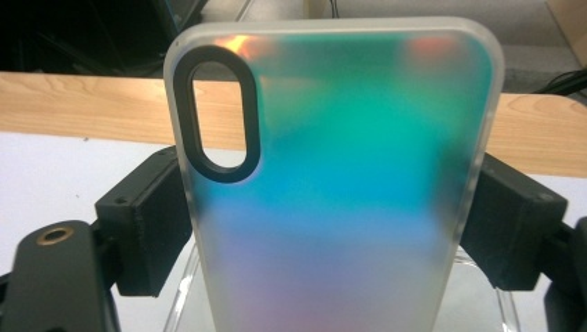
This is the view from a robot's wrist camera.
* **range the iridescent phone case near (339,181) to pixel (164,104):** 0.26 m.
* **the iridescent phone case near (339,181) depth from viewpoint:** 0.07 m.
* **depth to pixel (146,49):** 1.33 m.
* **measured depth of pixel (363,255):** 0.09 m.
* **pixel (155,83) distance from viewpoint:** 0.31 m.
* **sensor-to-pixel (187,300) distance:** 0.16 m.
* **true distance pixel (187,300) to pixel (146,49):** 1.44 m.
